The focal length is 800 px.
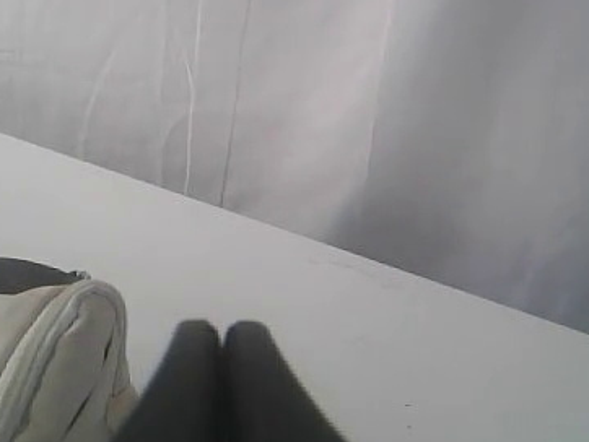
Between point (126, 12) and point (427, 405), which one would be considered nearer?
point (427, 405)

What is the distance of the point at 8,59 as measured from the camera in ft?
3.250

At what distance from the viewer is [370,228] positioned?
88.4cm

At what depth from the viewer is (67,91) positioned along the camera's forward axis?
973mm

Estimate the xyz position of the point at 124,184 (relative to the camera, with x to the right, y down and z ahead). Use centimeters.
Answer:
(-19.7, -4.2, 91.6)

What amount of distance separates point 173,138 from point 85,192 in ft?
0.415

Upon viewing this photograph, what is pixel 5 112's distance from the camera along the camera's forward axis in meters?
1.031

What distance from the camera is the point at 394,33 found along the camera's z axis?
0.784m

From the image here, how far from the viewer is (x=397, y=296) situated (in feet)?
2.627

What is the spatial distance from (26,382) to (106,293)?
0.200ft

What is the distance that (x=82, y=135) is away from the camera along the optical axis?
99.2 centimetres

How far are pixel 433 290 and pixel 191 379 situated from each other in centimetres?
74.1

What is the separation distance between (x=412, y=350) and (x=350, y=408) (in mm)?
111

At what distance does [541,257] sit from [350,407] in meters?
0.294

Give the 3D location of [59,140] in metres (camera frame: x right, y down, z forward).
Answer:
(-0.304, -0.104, 1.011)

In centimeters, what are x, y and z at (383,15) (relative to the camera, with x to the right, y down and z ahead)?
(8.6, -20.0, 78.1)

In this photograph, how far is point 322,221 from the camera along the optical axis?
903mm

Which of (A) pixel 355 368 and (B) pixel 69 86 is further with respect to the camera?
(B) pixel 69 86

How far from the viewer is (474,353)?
0.732m

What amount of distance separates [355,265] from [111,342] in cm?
50.4
